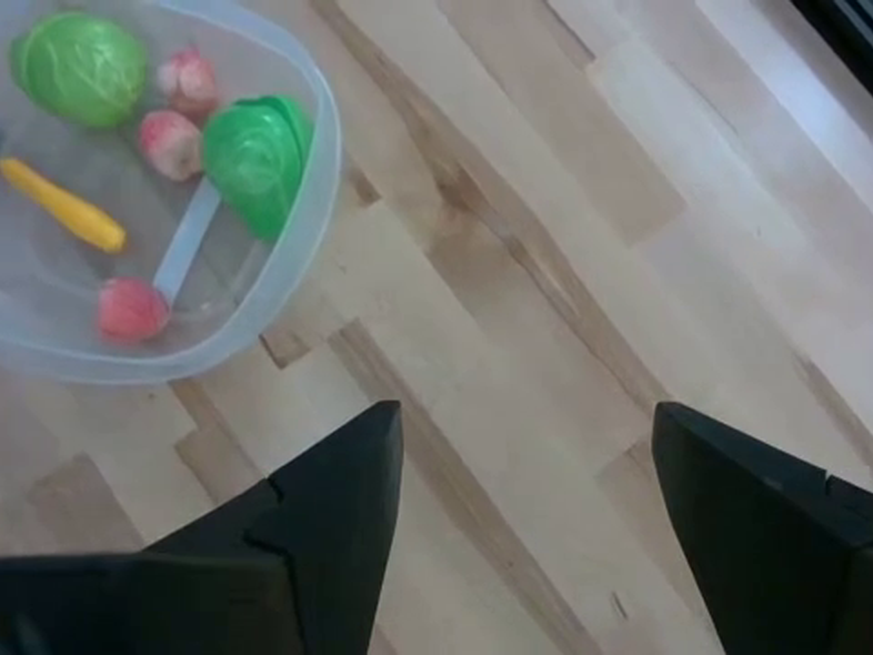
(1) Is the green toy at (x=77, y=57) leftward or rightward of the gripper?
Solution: Left
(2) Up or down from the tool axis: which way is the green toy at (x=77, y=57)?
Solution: Up
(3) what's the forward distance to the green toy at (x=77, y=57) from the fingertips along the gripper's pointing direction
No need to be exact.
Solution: Approx. 18 centimetres
